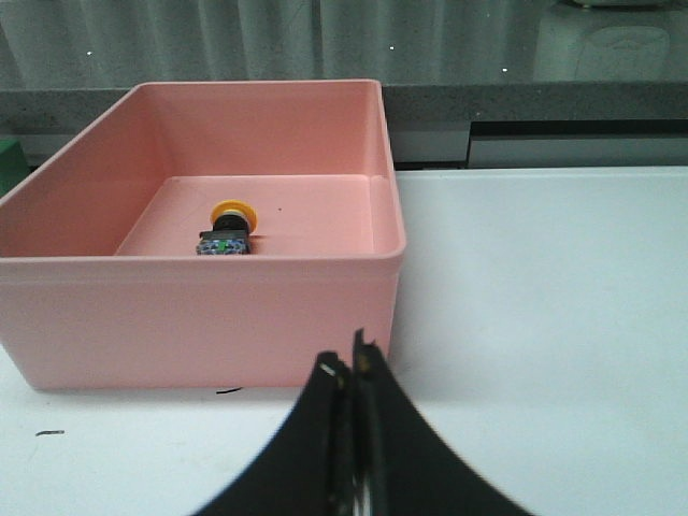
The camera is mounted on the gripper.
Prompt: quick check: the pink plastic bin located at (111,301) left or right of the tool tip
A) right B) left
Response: B)

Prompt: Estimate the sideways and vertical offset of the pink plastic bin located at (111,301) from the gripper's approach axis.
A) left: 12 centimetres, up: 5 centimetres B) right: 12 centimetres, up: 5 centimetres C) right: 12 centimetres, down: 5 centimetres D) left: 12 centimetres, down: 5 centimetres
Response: D)

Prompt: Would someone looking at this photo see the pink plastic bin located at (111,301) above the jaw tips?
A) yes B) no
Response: A)

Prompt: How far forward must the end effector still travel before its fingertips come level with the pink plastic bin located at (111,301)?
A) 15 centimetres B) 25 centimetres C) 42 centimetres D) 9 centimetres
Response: A)

